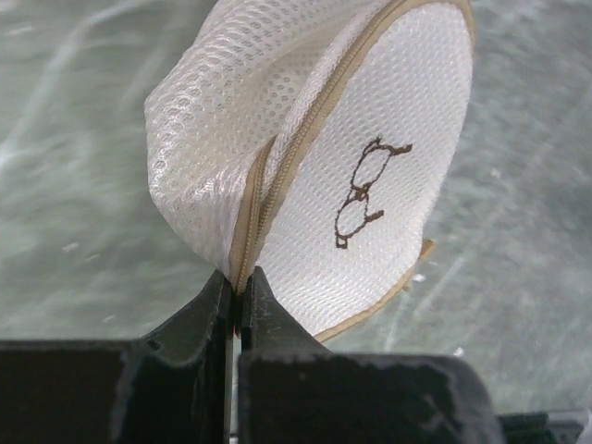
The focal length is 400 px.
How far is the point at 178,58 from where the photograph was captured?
0.579 feet

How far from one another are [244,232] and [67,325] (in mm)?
132

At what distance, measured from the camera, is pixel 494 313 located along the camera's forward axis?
36.6 centimetres

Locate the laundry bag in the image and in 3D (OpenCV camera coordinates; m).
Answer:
(350, 120), at (0.019, -0.037, 0.147)

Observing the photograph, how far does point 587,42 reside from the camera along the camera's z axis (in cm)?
30.4

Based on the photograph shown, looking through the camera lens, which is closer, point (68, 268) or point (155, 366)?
point (155, 366)

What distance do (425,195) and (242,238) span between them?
4.99 inches

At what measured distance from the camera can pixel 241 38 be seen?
0.435 feet

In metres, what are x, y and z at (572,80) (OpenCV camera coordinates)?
(0.202, -0.104, 0.311)

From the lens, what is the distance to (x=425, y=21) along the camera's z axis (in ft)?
0.47

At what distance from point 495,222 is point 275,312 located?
0.916 feet

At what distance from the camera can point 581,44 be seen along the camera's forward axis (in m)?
0.30

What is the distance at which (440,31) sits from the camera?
15.0 cm

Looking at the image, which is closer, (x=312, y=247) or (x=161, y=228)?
(x=312, y=247)

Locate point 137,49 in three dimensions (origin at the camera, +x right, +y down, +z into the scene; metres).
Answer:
(-0.069, -0.075, 0.167)

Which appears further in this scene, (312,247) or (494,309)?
(494,309)

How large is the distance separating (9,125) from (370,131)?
0.15 m

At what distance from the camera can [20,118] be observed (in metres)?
0.15
